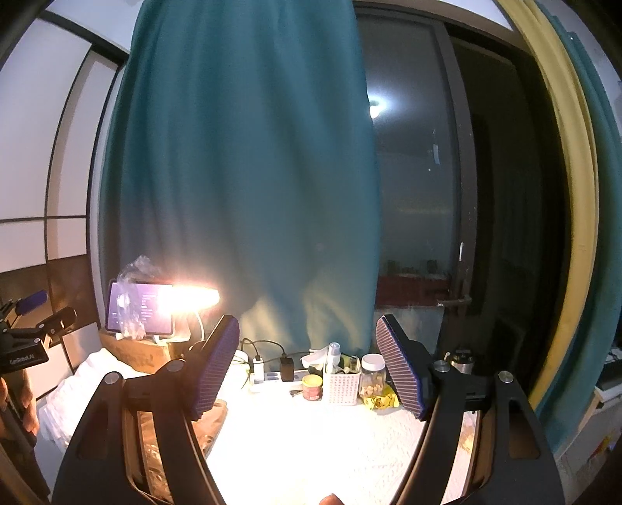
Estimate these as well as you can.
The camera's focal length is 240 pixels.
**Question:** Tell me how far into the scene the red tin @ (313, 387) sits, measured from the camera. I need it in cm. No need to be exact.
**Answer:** 59 cm.

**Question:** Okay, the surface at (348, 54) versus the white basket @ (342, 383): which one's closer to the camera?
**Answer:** The surface at (348, 54).

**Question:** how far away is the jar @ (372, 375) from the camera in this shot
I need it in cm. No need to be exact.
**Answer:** 56 cm.

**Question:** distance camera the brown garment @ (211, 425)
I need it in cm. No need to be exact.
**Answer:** 43 cm.

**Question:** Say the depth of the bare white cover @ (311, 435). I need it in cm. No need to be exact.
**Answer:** 46 cm.

